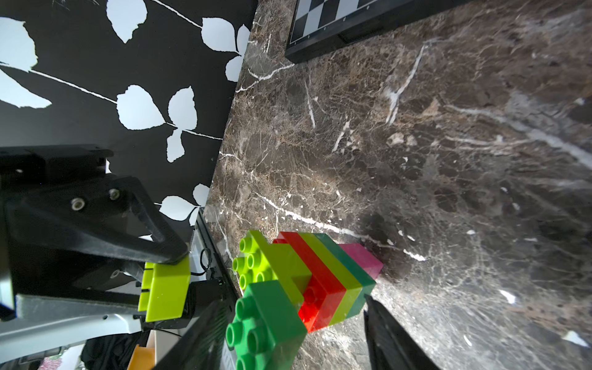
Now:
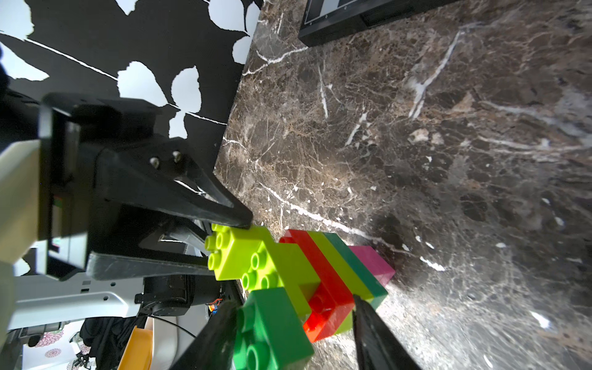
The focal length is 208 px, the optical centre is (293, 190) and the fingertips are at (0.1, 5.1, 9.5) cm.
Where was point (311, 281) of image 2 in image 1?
[303, 274]
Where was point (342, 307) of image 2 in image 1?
[332, 296]
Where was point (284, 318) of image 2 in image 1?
[279, 304]
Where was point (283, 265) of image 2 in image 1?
[276, 262]
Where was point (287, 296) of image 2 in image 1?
[281, 286]
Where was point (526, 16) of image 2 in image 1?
[476, 31]
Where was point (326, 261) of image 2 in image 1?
[316, 257]
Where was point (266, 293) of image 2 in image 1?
[262, 285]
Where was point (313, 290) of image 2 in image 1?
[306, 283]
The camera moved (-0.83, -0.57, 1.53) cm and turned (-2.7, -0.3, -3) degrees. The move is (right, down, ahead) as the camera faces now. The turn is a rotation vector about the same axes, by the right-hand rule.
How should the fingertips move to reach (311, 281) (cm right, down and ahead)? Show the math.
Match in image 1: (303, 274)
Lens distortion: small
Corrected for the turn = (303, 274) rotated by (2.7, 0.3, 3) degrees = (300, 263)
Disparity in y = 263 - 281 = -18 px
Pixels from centre = 263 - 190 = 73 px
Depth = (focal length * move down - pixels from centre * move ahead) / disparity = (208 * (-0.57) - 73 * 1.53) / (-18) = (-118.56 - 111.69) / (-18) = -230.25 / (-18) = 12.8 cm
Right of the camera ≈ 1.2 cm
Down from the camera ≈ 5.2 cm
Offset = (right, down, depth) - fingertips = (1.2, 5.2, 12.8) - (0.1, 5.1, 9.5) = (1.1, 0.1, 3.3) cm
Between the fingers? no
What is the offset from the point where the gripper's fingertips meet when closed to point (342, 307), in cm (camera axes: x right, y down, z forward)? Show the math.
Match in image 1: (332, 296)
Lens distortion: small
Corrected for the turn = (332, 296) rotated by (2.7, 0.3, 3) degrees = (327, 286)
Disparity in y = 286 - 307 = -21 px
Pixels from centre = 286 - 190 = 96 px
Depth = (focal length * move down - pixels from centre * move ahead) / disparity = (208 * (-0.57) - 96 * 1.53) / (-21) = (-118.56 - 146.88) / (-21) = -265.44 / (-21) = 12.6 cm
Right of the camera ≈ 3.0 cm
Down from the camera ≈ 6.6 cm
Offset = (right, down, depth) - fingertips = (3.0, 6.6, 12.6) - (0.1, 5.1, 9.5) = (2.9, 1.5, 3.1) cm
Between the fingers? no
